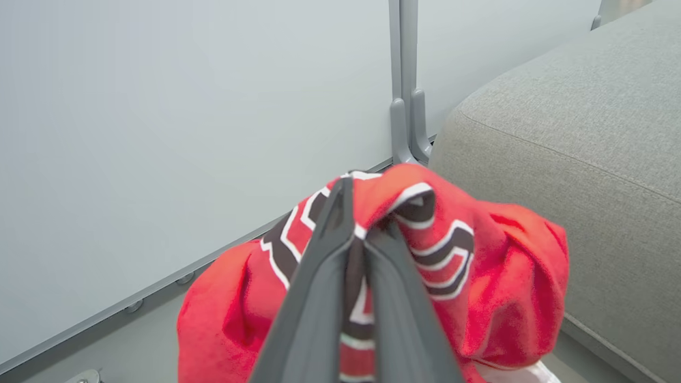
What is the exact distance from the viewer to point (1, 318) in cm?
50.8

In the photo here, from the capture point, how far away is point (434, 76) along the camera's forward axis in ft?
2.671

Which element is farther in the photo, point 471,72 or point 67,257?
point 471,72

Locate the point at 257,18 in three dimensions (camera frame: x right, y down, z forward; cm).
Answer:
(-13.2, -27.8, 51.5)

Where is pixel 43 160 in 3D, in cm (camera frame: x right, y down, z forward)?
(-40.7, -4.2, 44.6)

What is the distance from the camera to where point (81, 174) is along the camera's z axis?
18.94 inches

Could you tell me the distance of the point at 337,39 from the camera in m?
0.615

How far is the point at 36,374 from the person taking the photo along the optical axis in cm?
59.9

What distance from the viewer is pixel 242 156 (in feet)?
2.029

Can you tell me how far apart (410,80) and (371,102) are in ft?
0.399

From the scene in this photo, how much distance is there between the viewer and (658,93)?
41.6cm

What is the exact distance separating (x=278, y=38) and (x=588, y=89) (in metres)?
0.484

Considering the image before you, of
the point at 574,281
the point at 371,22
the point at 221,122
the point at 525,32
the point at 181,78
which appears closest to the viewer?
the point at 574,281

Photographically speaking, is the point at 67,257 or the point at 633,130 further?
the point at 67,257

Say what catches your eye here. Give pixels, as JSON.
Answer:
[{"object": "jersey", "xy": [509, 290]}]

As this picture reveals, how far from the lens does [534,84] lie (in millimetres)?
497

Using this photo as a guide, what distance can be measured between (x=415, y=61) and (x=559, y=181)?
0.470 m

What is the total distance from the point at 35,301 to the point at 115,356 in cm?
17.0
